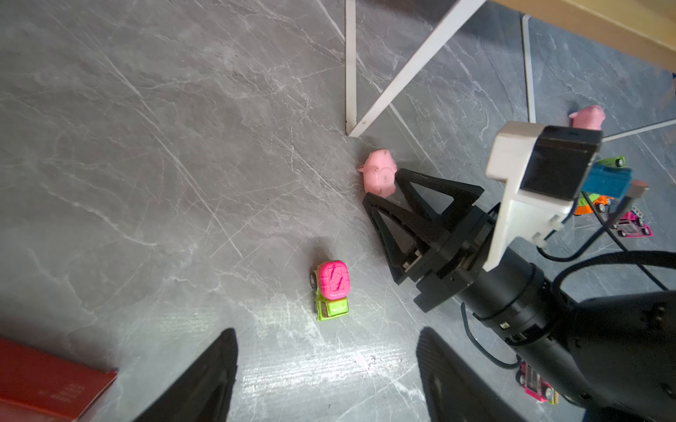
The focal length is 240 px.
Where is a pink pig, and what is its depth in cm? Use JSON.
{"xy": [379, 169], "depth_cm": 22.5}
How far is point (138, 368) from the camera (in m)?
0.18
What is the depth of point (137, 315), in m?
0.18
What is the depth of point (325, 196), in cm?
23.6
